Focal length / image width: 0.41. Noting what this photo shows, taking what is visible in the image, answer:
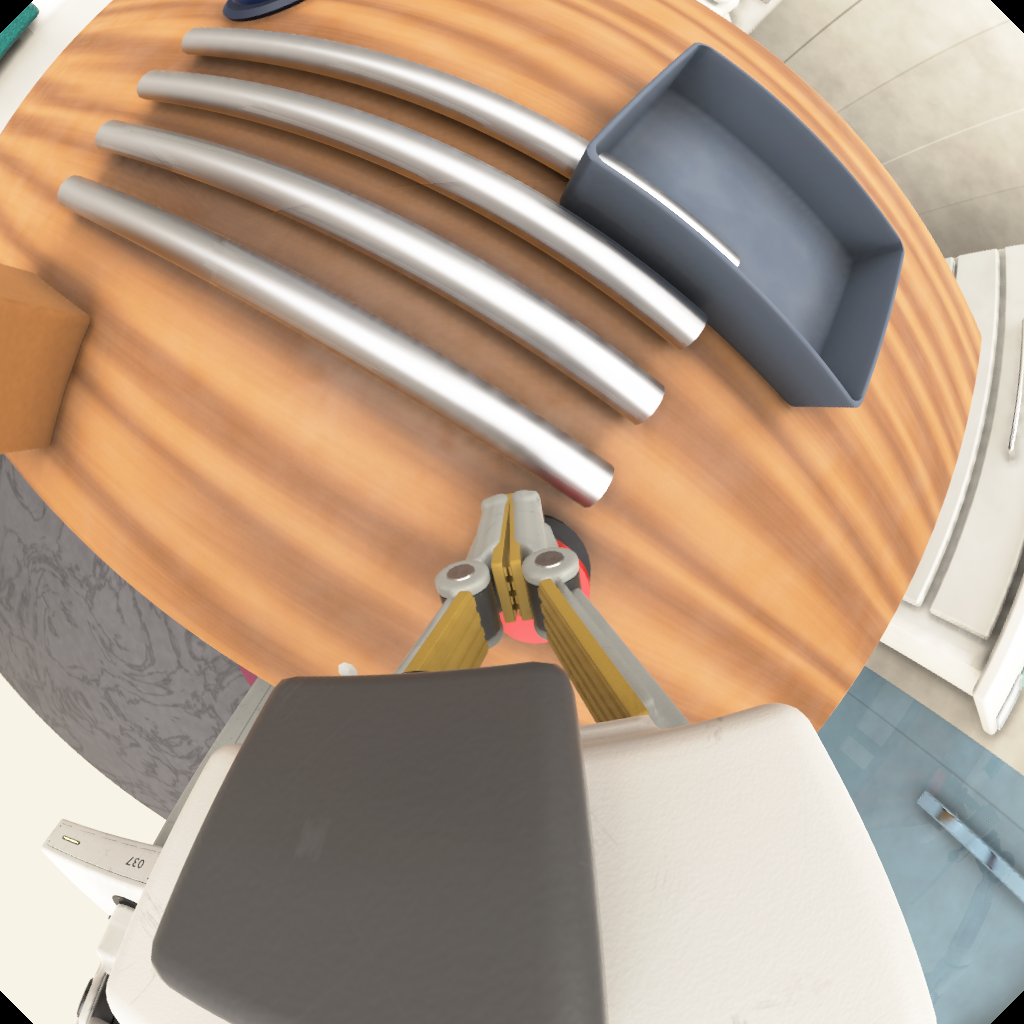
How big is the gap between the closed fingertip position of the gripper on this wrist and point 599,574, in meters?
0.088

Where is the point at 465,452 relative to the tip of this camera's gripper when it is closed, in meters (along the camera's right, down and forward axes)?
(-0.025, -0.040, 0.043)

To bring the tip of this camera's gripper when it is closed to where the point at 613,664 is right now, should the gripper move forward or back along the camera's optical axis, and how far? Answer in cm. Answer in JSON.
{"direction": "back", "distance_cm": 9.0}

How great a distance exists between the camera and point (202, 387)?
7.38 inches

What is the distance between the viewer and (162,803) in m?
1.130

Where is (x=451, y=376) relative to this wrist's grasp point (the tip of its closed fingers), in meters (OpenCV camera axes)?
(-0.028, -0.069, 0.006)

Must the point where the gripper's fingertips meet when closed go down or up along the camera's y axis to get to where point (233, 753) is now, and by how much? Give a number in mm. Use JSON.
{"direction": "down", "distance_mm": 31}

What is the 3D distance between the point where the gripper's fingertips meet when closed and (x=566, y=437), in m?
0.055

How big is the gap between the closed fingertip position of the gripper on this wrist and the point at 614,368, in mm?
90

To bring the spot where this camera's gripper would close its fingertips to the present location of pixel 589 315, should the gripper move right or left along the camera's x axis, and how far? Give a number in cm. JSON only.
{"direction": "right", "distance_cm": 4.1}

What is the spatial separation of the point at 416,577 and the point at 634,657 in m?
0.157

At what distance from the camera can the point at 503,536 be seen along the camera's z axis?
0.477ft

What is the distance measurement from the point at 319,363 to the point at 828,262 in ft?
1.166

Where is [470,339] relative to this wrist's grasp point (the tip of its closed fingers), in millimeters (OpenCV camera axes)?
(-22, -97, 32)

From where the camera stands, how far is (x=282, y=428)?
0.655 feet

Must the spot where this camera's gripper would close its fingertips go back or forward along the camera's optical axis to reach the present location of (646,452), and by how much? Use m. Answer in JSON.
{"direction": "forward", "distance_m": 0.056}

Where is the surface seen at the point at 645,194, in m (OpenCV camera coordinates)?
(0.059, -0.140, 0.143)

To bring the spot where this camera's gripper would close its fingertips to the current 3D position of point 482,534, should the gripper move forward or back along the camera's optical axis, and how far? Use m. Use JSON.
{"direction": "back", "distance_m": 0.023}

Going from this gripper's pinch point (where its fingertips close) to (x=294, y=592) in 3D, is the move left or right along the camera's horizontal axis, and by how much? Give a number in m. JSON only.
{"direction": "left", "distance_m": 0.126}

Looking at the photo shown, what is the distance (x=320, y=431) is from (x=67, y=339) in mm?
208
